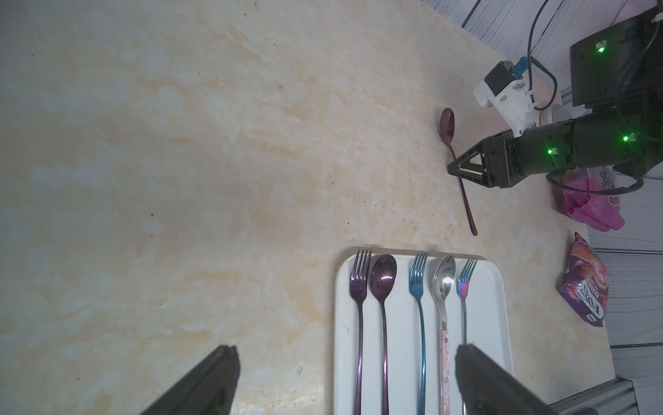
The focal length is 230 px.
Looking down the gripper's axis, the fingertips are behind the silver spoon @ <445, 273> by 18.9 centimetres.
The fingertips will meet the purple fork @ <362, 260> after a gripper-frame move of 3.4 centimetres right, 8.6 centimetres down and 16.3 centimetres forward.
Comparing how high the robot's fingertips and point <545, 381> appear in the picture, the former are higher.
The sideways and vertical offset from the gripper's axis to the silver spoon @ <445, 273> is 15.4 centimetres right and 12.7 centimetres down.
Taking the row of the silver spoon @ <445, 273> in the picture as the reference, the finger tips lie below it.
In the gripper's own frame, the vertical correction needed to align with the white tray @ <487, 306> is 20.1 centimetres down.
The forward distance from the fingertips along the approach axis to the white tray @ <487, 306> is 20.2 centimetres.
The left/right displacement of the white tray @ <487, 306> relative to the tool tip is 24.1 centimetres right.
